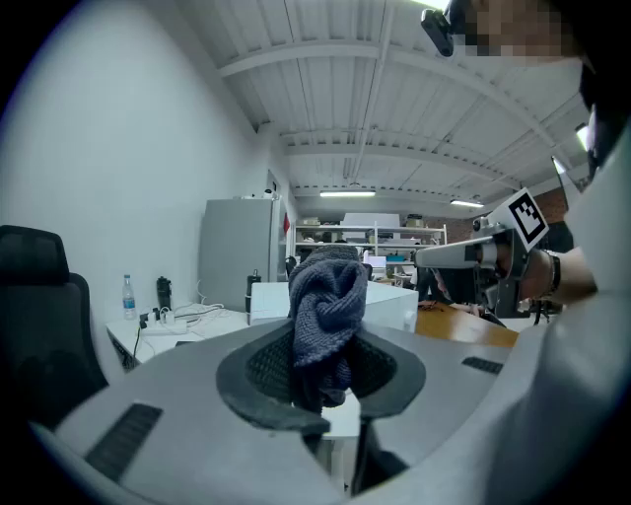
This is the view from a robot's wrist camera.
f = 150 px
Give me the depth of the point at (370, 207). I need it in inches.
It's 149 inches away.
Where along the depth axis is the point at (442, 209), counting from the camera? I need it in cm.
348 centimetres, roughly.
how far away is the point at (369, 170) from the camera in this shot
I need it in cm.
Maybe 275 centimetres.
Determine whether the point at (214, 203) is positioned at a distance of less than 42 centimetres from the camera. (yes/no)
no
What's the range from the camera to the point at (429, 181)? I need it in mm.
Roughly 2789 millimetres from the viewpoint.
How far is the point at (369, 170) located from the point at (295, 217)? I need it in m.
Best guess: 2.12 metres.
